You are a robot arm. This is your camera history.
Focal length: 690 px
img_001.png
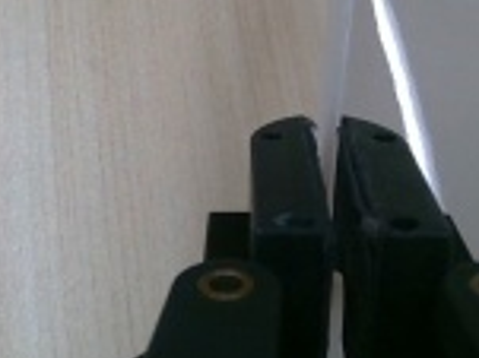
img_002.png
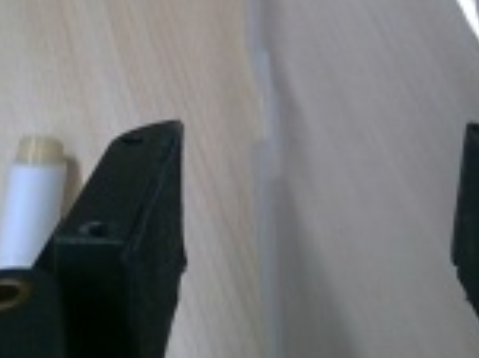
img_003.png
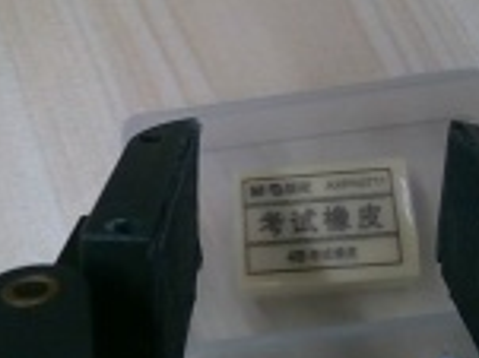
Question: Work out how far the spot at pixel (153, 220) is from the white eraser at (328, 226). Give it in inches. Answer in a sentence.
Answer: The distance is about 2.1 inches.

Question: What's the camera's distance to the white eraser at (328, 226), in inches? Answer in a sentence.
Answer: I'd say 4.9 inches.

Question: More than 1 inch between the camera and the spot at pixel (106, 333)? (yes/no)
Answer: yes

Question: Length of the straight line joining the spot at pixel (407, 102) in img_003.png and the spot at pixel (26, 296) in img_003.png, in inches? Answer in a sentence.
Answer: It comes to 3.9 inches.

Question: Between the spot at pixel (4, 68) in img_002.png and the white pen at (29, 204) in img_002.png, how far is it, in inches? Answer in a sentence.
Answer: The distance is about 1.8 inches.

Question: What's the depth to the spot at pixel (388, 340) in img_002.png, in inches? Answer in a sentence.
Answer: I'd estimate 5.7 inches.

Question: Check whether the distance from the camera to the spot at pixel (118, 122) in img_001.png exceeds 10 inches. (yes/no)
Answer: no

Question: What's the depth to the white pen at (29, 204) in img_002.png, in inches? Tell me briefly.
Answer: About 6.0 inches.

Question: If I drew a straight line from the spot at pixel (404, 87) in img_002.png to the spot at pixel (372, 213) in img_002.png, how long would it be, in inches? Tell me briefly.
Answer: Best guess: 1.3 inches.

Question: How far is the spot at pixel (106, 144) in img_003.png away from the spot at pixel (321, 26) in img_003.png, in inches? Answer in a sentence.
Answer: I'd say 2.1 inches.

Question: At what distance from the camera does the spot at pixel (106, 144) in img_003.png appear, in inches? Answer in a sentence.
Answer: It's about 5.9 inches away.

